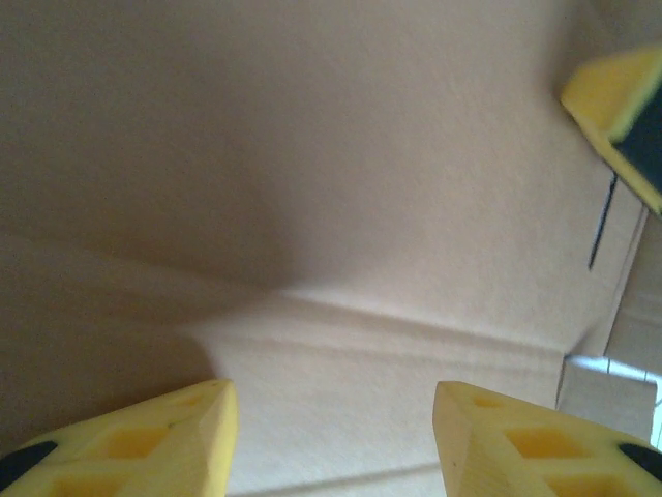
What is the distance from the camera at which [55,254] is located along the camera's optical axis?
0.253 feet

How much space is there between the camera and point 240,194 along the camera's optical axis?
98mm

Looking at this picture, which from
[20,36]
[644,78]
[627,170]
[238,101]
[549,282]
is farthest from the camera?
[549,282]

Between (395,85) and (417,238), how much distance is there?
0.050 metres

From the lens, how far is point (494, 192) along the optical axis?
0.163 m

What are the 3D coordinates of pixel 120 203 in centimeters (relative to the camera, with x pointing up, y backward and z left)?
(1.0, -8.3, 4.2)

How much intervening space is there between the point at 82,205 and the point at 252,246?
38 mm

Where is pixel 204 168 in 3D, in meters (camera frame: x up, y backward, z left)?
(0.018, -0.092, 0.028)

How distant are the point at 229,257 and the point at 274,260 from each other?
13 mm

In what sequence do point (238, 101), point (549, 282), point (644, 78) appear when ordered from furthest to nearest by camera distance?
point (549, 282) → point (644, 78) → point (238, 101)

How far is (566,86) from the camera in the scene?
18.2 cm

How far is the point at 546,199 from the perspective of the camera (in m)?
0.190

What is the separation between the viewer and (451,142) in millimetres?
141

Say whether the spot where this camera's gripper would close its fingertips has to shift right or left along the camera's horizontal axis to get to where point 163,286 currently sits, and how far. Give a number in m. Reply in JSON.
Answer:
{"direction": "left", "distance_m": 0.038}

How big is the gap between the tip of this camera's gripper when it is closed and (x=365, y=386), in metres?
0.045

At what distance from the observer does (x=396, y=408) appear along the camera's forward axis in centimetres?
14.8

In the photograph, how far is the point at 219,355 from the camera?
0.335ft

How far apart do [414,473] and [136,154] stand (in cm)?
15.3

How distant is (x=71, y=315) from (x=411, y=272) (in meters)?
0.099

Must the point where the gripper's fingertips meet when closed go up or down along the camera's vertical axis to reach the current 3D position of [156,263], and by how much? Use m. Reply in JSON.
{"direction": "up", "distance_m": 0.031}

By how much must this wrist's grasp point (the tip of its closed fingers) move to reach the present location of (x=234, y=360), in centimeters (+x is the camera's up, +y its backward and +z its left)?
(0.6, -1.1, 2.6)

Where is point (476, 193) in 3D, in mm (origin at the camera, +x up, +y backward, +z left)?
(22, -155, -56)

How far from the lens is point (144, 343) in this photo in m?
0.090

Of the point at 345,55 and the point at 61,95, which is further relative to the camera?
the point at 345,55

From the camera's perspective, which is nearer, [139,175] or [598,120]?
[139,175]

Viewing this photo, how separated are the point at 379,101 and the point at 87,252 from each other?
3.35 inches

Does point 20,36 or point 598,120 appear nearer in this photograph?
point 20,36
